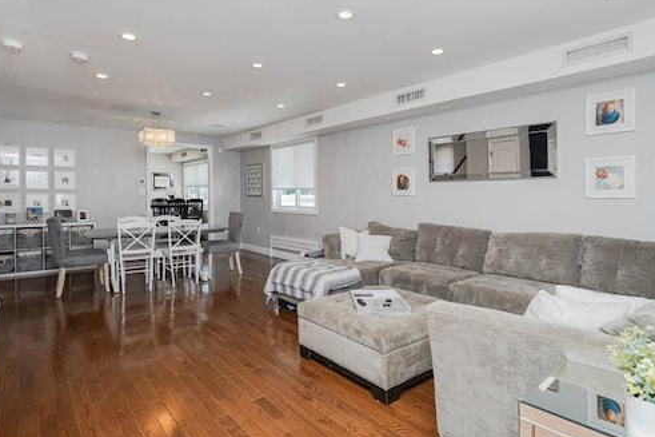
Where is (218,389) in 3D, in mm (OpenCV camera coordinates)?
(-723, 1121, 2526)

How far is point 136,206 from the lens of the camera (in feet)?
24.0

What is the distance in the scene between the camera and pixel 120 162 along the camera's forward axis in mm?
7061

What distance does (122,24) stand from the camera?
2.73 metres

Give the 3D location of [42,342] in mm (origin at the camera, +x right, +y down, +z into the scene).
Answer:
(-2479, 1069, 3294)

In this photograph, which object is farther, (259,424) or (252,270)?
(252,270)

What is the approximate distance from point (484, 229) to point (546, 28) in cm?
214

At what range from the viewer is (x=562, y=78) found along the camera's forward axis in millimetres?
3289

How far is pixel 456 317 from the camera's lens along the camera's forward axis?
1717 millimetres

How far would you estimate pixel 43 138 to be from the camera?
6357 mm

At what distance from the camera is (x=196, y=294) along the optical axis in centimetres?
478

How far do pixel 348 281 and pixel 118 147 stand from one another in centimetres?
563

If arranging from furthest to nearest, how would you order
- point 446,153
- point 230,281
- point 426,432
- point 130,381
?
point 230,281 → point 446,153 → point 130,381 → point 426,432

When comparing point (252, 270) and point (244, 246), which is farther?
point (244, 246)

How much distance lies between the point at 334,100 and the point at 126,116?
11.2 ft

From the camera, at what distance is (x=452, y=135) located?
452cm

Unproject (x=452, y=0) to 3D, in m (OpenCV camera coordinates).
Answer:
(0.84, -1.47, 2.46)

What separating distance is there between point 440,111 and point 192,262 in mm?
4626

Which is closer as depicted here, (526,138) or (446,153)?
(526,138)

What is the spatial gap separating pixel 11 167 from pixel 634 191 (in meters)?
8.43

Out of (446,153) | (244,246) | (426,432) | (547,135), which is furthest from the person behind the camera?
(244,246)

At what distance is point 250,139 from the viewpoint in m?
7.38

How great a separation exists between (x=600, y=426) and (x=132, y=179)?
7714 mm
